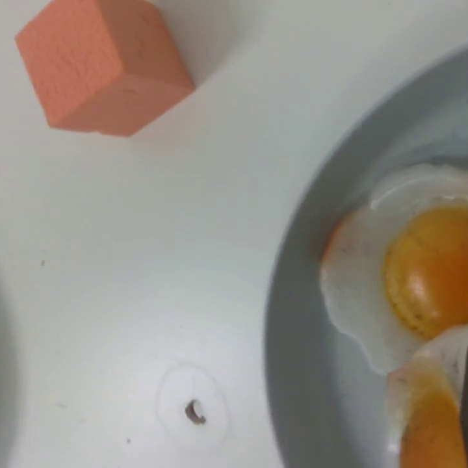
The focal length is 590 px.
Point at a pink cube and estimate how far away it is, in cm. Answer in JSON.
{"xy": [110, 77], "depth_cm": 19.1}
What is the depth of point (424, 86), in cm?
17.6
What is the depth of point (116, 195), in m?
0.24
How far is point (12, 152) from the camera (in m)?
0.27
